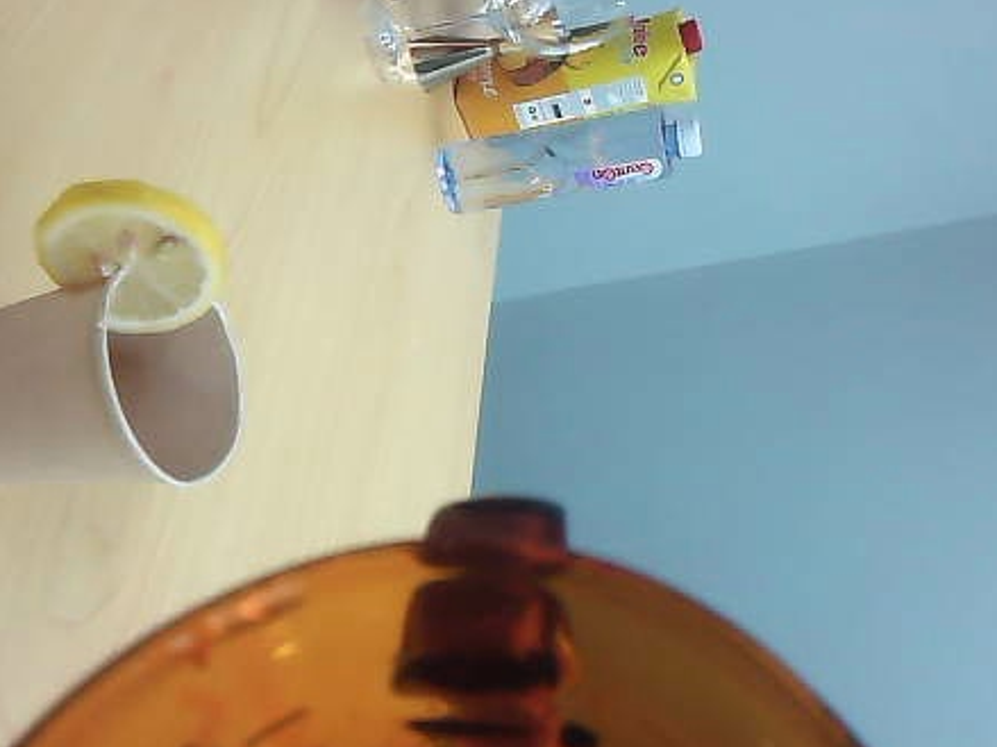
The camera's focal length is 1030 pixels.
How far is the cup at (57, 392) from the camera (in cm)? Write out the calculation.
Physical size ≈ 6.0 cm
Opposite edges: (57, 479), (58, 290)
Apparent size = √((58 - 57)² + (479 - 290)²) = 189 px
Distance = focal length × physical size / apparent size = 1030 × 6.0 / 189 = 32.7 cm
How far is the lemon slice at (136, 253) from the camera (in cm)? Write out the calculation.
Physical size ≈ 5.5 cm
Opposite edges: (65, 193), (206, 312)
Apparent size = √((206 - 65)² + (312 - 193)²) = 185 px
Distance = focal length × physical size / apparent size = 1030 × 5.5 / 185 = 30.6 cm
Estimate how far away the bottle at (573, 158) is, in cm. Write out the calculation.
Physical size ≈ 24.0 cm
Opposite edges: (438, 183), (699, 135)
Apparent size = √((699 - 438)² + (183 - 135)²) = 265 px
Distance = focal length × physical size / apparent size = 1030 × 24.0 / 265 = 93.3 cm
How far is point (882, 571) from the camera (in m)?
2.034
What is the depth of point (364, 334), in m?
0.721
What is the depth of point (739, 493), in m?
2.226
